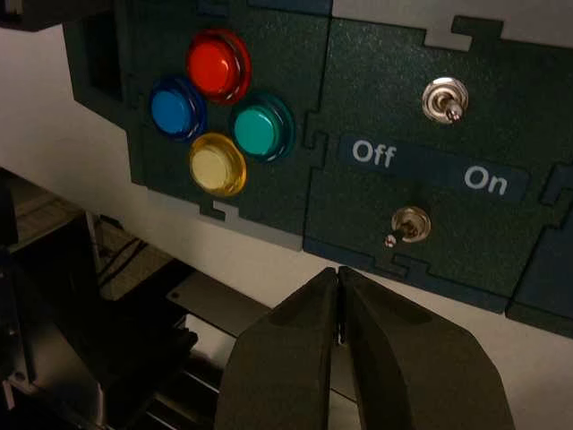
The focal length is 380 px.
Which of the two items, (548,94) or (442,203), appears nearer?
(548,94)

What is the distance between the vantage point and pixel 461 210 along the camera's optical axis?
154mm

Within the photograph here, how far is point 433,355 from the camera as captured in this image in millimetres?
73

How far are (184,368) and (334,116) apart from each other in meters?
0.342

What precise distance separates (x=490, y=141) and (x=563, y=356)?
153 mm

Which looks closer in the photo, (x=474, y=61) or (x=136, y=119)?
(x=474, y=61)

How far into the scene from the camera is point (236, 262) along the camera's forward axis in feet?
1.083

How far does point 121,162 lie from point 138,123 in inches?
5.61

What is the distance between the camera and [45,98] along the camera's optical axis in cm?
34.8

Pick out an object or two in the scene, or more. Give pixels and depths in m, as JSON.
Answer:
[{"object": "bottom switch", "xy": [410, 227], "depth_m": 0.162}, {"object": "top switch", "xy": [448, 100], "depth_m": 0.139}]

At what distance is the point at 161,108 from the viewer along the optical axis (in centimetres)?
19.1

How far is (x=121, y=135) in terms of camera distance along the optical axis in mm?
323

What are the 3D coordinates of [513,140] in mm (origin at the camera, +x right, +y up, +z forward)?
(85, 28, 135)

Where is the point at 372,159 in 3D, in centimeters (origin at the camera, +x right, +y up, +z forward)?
(3.7, 2.4, 16.2)

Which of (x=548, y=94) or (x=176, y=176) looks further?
(x=176, y=176)

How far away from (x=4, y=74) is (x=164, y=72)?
0.262 metres

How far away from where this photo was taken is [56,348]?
312 mm

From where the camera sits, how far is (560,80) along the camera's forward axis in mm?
122
